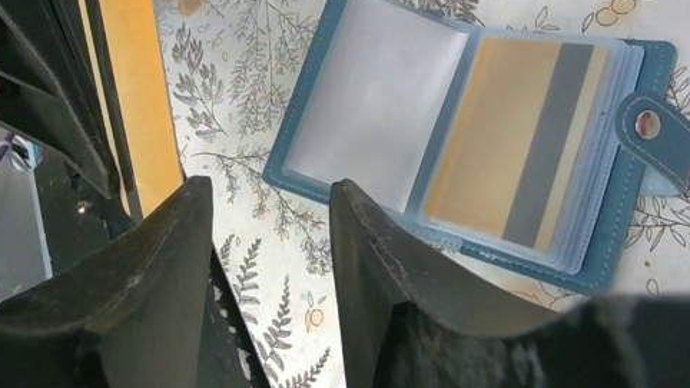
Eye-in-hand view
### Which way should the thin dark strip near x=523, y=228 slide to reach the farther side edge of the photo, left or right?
left

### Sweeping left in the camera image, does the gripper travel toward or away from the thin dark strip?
away from

